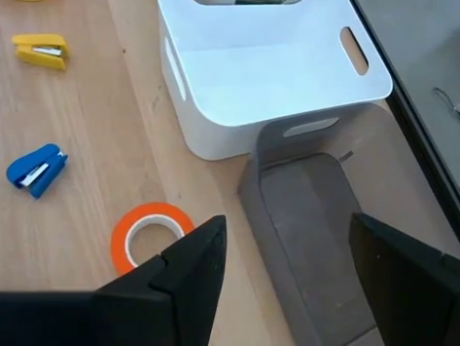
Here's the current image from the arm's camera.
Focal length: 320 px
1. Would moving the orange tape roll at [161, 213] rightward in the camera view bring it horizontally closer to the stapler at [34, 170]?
no
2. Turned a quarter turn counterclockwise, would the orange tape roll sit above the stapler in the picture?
yes
